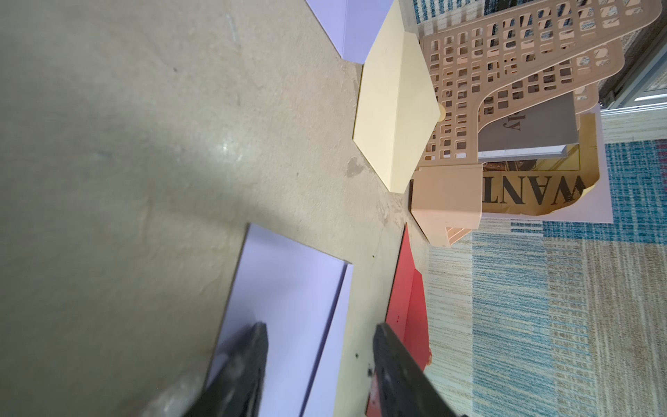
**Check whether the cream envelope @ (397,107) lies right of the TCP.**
yes

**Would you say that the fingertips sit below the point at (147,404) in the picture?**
no

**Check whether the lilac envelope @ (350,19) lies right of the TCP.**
yes

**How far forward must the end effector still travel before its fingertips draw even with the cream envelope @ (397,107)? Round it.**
~20 centimetres

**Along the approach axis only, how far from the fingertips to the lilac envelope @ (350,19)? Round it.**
~13 centimetres

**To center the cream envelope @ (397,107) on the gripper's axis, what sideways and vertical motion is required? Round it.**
right by 8 centimetres, up by 6 centimetres

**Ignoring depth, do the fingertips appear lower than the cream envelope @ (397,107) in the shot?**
yes

